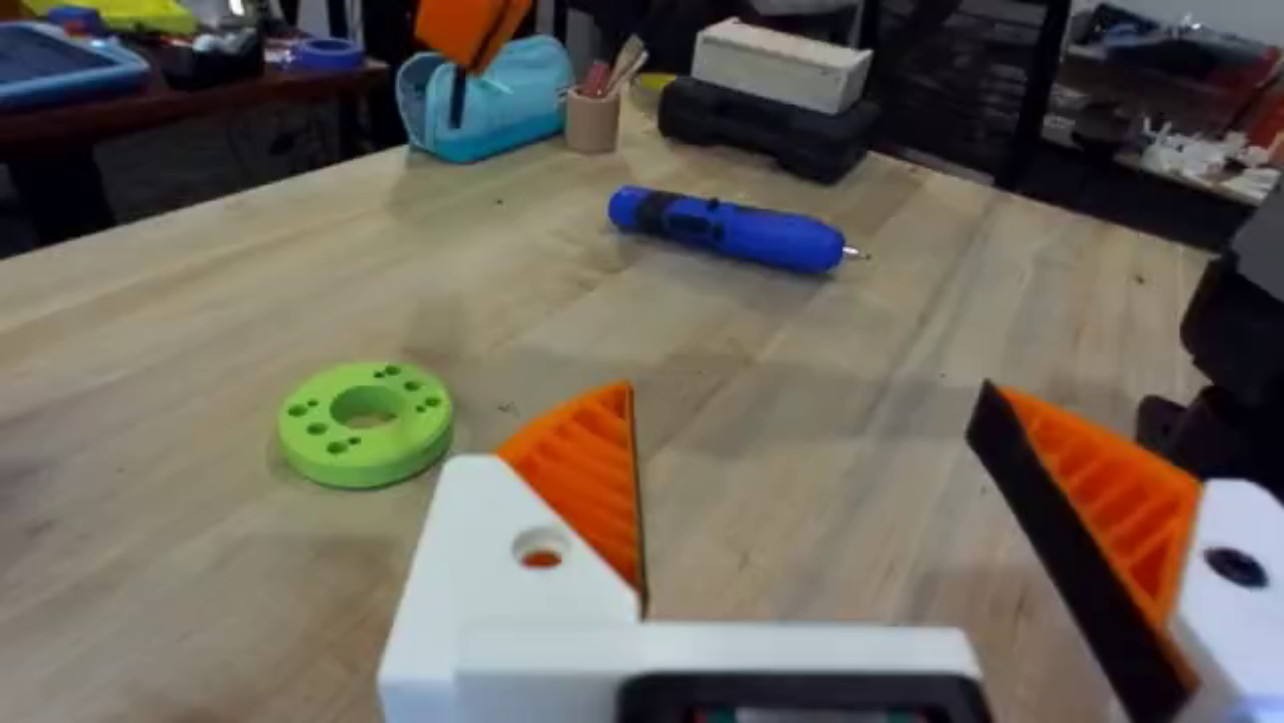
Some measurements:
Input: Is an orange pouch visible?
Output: no
Input: Locate a blue screwdriver and estimate the distance from the camera (centimetres).
Output: 727,227, 61.3 centimetres
